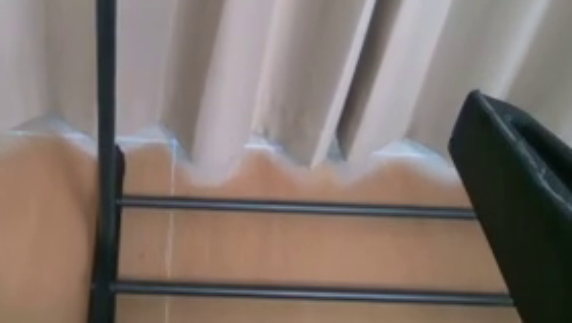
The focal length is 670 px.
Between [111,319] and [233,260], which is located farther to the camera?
[233,260]

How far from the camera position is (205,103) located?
1.05 m

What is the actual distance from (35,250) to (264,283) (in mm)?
355

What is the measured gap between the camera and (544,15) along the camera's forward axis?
42.39 inches

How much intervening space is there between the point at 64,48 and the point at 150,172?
26.3cm

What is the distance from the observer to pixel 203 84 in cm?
103.1

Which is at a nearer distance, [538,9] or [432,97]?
[538,9]

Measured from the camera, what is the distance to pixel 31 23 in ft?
3.29

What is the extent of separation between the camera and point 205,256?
3.397ft

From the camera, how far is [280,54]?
1.08m

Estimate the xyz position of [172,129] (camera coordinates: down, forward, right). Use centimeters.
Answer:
(-5.6, 115.0, -20.0)

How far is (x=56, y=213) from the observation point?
104.3 cm

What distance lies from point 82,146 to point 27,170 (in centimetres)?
10.7

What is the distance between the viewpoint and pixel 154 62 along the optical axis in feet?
3.46

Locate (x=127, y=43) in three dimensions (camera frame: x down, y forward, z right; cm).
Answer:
(-18.4, 100.9, -24.7)

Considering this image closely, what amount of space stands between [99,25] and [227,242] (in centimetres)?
45.4

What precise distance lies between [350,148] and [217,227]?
26.2 cm

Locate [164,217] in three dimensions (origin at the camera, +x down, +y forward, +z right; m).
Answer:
(0.091, 1.079, -0.201)

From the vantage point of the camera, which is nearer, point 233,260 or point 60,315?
point 60,315

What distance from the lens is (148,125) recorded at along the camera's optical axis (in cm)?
115.2

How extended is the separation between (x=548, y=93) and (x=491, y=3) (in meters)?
0.24
